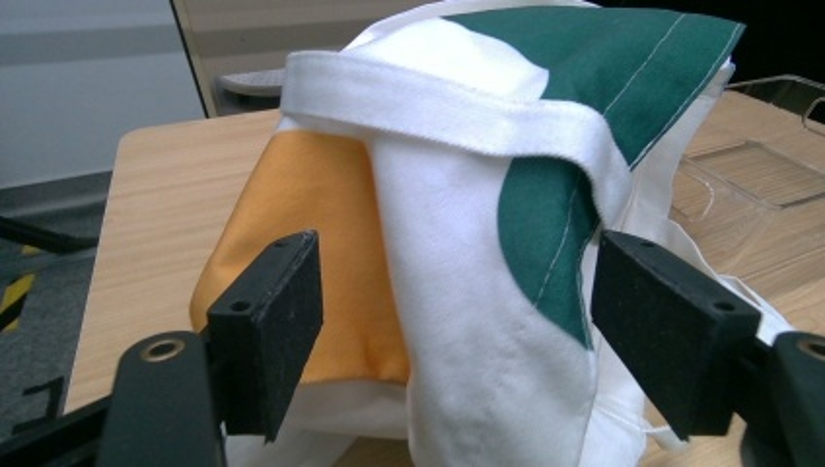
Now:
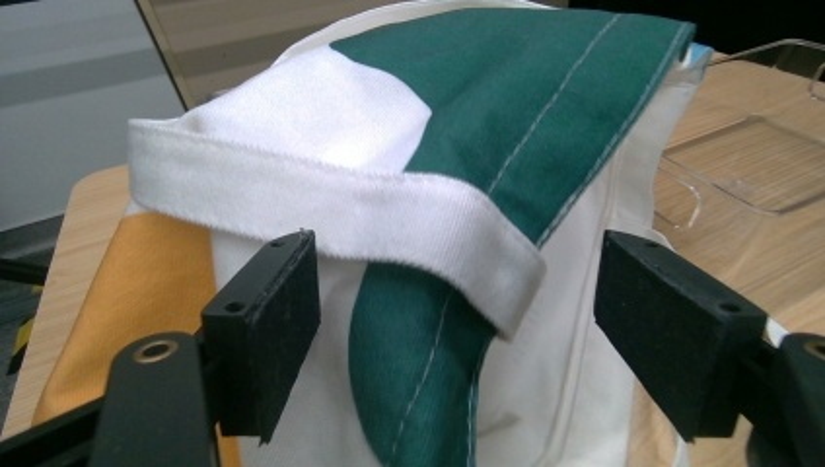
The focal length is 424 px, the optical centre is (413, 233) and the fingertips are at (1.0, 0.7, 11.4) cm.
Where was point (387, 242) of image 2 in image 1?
[539, 143]
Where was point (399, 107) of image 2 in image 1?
[515, 65]
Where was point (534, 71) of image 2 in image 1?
[629, 42]
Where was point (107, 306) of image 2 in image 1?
[262, 201]
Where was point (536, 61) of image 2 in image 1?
[629, 36]
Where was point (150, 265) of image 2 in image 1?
[297, 173]
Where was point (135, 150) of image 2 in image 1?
[309, 73]
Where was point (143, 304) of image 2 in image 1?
[288, 204]
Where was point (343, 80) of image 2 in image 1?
[464, 43]
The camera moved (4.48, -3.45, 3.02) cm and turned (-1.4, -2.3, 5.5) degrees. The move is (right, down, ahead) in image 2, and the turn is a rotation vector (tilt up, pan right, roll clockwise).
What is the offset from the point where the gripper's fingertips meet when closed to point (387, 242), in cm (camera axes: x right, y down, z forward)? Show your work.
Same point in image 1: (539, 143)
Lens distortion: small
Corrected for the turn = (539, 143) rotated by (1.4, 2.3, -5.5) degrees = (549, 118)
Parallax in x = 549 - 387 = 162 px
Pixels from centre = 549 - 413 = 136 px
Depth = (focal length * move right - pixels from centre * move ahead) / parallax = (424 * 4.48 - 136 * 3.02) / 162 = (1899.52 - 410.72) / 162 = 1488.8 / 162 = 9.2 cm
Right of the camera = (x - centre x) * depth / focal length = (387 - 413) * 9.2 / 424 = -0.6 cm
Down from the camera = (y - centre y) * depth / focal length = (242 - 233) * 9.2 / 424 = 0.2 cm
From the fingertips = (right, down, depth) - fingertips = (-0.6, 0.2, 9.2) - (1.0, 0.7, 11.4) = (-1.6, -0.5, -2.2) cm
If I closed now, would that point be between the fingertips? maybe
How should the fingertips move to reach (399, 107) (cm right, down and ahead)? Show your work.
Same point in image 1: (515, 65)
Lens distortion: small
Corrected for the turn = (515, 65) rotated by (1.4, 2.3, -5.5) degrees = (517, 41)
Parallax in x = 517 - 399 = 118 px
Pixels from centre = 517 - 413 = 104 px
Depth = (focal length * move right - pixels from centre * move ahead) / parallax = (424 * 4.48 - 104 * 3.02) / 118 = (1899.52 - 314.08) / 118 = 1585.44 / 118 = 13.4 cm
Right of the camera = (x - centre x) * depth / focal length = (399 - 413) * 13.4 / 424 = -0.4 cm
Down from the camera = (y - centre y) * depth / focal length = (107 - 233) * 13.4 / 424 = -4.0 cm
From the fingertips = (right, down, depth) - fingertips = (-0.4, -4.0, 13.4) - (1.0, 0.7, 11.4) = (-1.4, -4.7, 2.0) cm
If I closed now, would that point be between the fingertips? no
